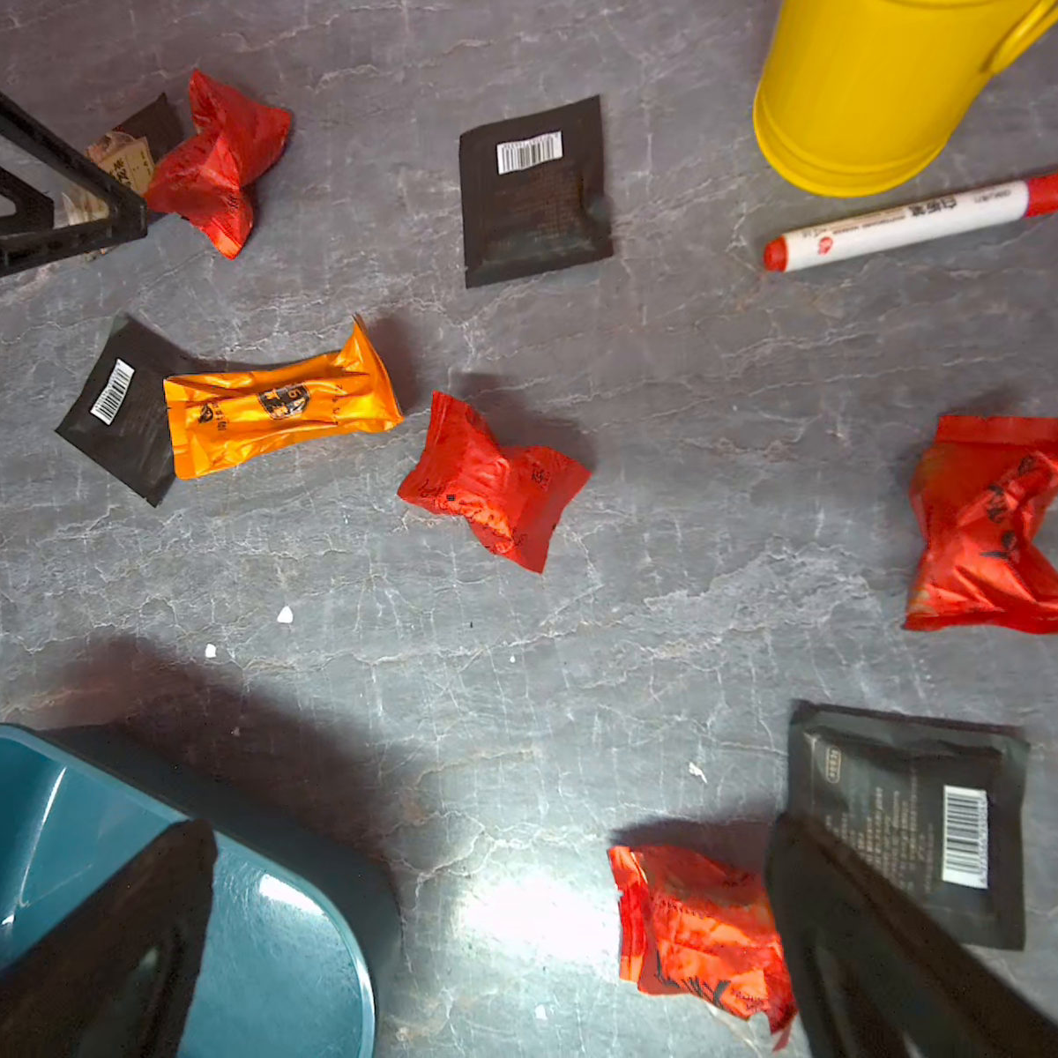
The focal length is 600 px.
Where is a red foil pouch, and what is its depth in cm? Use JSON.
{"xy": [995, 468], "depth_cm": 23.6}
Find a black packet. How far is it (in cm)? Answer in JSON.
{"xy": [912, 787], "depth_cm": 25.1}
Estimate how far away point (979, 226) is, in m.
0.27
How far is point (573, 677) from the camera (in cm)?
29.1
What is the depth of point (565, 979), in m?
0.27
